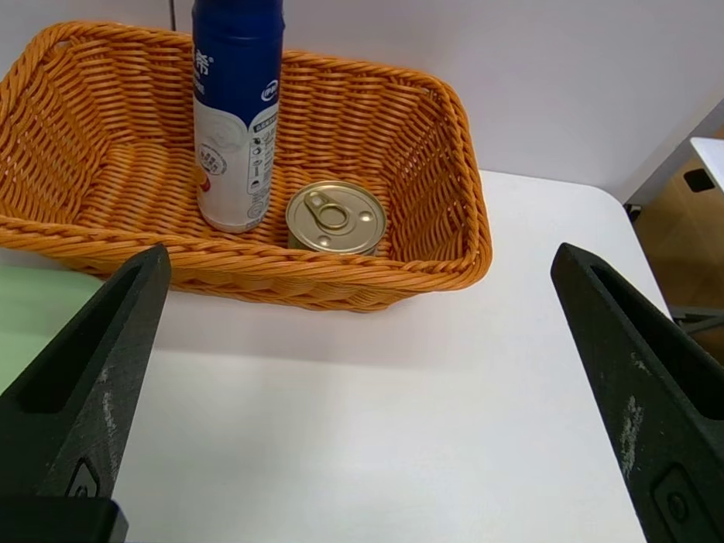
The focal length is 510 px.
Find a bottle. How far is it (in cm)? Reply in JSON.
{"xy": [238, 25], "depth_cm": 23.7}
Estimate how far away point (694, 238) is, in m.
1.64
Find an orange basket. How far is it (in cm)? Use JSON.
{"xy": [73, 176], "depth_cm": 35.3}
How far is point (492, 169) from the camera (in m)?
0.47
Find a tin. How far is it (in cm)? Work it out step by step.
Pixel: (334, 214)
Edges: (285, 215), (385, 219)
Apparent size = √((385 - 285)² + (219 - 215)²) = 100 px
Actual size ≈ 6.7 cm
Depth = focal length · actual size / apparent size = 510 · 6.7 / 100 = 34.2 cm
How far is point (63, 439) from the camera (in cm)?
7.2
